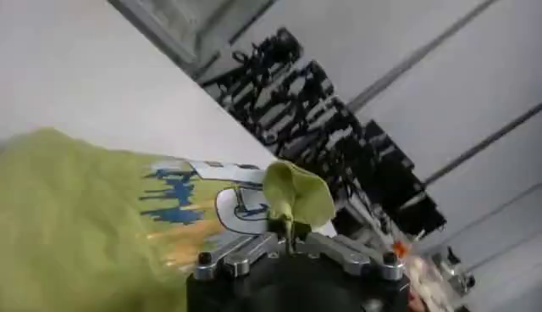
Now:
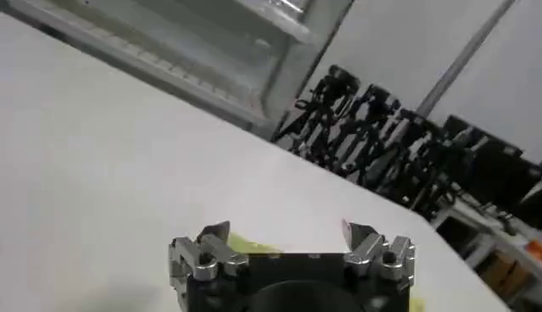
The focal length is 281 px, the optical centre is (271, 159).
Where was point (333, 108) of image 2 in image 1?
[269, 71]
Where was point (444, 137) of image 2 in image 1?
[361, 136]
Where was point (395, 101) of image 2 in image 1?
[331, 86]
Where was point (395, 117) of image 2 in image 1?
[325, 103]
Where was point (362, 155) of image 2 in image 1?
[285, 130]
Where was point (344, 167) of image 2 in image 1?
[265, 136]
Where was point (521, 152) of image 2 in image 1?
[413, 166]
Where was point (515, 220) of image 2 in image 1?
[391, 222]
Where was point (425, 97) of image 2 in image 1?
[357, 95]
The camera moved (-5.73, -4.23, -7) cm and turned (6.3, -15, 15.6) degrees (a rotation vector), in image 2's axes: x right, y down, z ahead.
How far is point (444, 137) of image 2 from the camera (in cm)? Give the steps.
Match in image 1: (361, 136)
Lens distortion: small
Without the rotation = (361, 136) rotated by (-6.3, 15, -15.6) degrees = (443, 129)
Parallax in y = 129 - 137 = -8 px, too small to triangulate
Depth by eye ≈ 134.0 cm
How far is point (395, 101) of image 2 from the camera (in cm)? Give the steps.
Match in image 1: (331, 86)
Lens distortion: small
Without the rotation = (331, 86) rotated by (-6.3, 15, -15.6) degrees = (391, 89)
Parallax in y = 89 - 101 = -12 px
Pixels from centre = 89 - 159 = -70 px
Depth = (focal length * move down - pixels from centre * move ahead) / parallax = (281 * (-4.23) - (-70) * (-7)) / (-12) = (-1188.63 - 490) / (-12) = -1678.63 / (-12) = 139.9 cm
